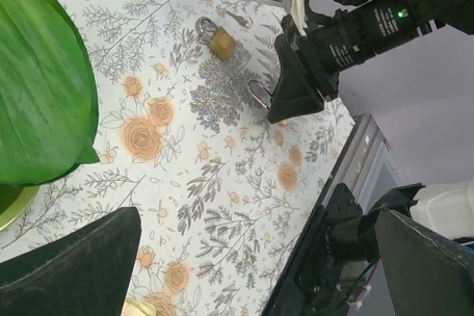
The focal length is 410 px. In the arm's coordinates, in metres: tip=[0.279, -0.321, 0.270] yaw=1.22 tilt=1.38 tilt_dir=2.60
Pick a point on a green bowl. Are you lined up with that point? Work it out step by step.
Green bowl: at (7, 202)
Going straight down, the gripper lands at: (28, 284)
Offset right in the image: about -0.045 m
Offset up in the image: about 0.035 m
Image right, in the arm's axes = (cos(yaw), sin(yaw)) = (cos(1.22), sin(1.22)) = (0.344, 0.939)
Image up, in the arm's axes = (-sin(yaw), cos(yaw)) = (-0.939, 0.344)
Move = offset right * image right + offset up * image up = -0.045 * (0.344, 0.939) + 0.035 * (-0.939, 0.344) = (-0.048, -0.030) m
Target = tip + move = (0.279, -0.321) + (-0.048, -0.030) = (0.231, -0.351) m
Length of the move = sqrt((-0.048)^2 + (-0.030)^2) = 0.057 m
Lined up (within 0.02 m)? 0.057 >= 0.02, so no
